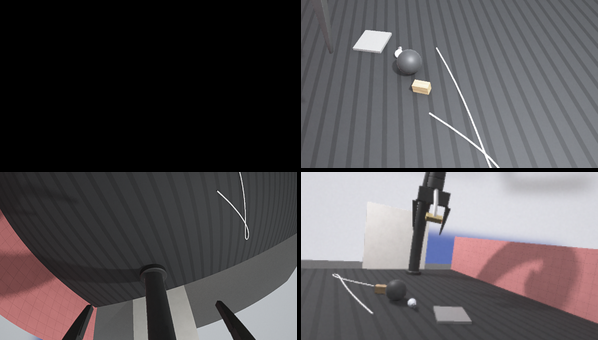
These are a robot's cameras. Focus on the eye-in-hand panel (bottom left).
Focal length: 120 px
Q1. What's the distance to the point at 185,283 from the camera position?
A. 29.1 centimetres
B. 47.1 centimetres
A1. B

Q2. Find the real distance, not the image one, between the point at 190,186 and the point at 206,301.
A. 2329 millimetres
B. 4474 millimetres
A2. A

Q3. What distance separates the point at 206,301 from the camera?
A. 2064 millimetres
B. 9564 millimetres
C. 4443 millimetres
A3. A

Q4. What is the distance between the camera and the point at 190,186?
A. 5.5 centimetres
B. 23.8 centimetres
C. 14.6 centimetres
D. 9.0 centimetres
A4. B

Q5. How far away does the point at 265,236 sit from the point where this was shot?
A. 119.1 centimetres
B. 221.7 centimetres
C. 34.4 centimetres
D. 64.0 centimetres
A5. C

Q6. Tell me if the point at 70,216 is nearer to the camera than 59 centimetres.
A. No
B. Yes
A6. B

